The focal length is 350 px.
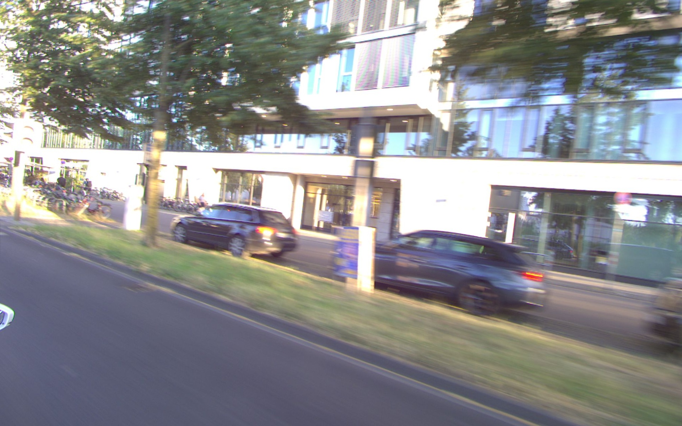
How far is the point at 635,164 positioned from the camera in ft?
46.4

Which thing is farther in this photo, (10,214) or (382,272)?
(10,214)

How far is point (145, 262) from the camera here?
21.9 feet

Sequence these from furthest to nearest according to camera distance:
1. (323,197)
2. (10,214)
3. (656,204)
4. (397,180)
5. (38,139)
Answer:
(323,197) → (397,180) → (656,204) → (10,214) → (38,139)

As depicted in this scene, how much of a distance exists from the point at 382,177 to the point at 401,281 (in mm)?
13151

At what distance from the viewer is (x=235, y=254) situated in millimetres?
9537

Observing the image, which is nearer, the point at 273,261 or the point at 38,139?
the point at 273,261

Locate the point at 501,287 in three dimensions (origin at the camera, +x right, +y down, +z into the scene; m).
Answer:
(2.86, 1.13, 6.30)

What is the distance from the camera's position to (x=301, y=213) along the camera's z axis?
84.0 feet

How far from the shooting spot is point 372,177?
6.42 meters

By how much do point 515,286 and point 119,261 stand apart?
7.53 m

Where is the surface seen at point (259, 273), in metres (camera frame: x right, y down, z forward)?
(-1.65, 0.97, 6.94)

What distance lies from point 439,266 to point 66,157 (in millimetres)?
49260

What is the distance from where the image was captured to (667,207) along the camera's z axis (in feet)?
45.8

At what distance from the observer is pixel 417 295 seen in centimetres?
780

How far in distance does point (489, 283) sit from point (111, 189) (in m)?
37.8

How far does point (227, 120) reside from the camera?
7.49 m

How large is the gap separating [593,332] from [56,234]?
12247 mm

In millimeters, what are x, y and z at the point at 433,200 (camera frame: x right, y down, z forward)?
(4737, -1115, 18280)

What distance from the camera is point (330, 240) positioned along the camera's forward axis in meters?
18.7

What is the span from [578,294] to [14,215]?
64.0 ft

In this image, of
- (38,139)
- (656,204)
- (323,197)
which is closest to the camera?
(38,139)

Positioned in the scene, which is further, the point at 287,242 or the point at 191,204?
the point at 191,204
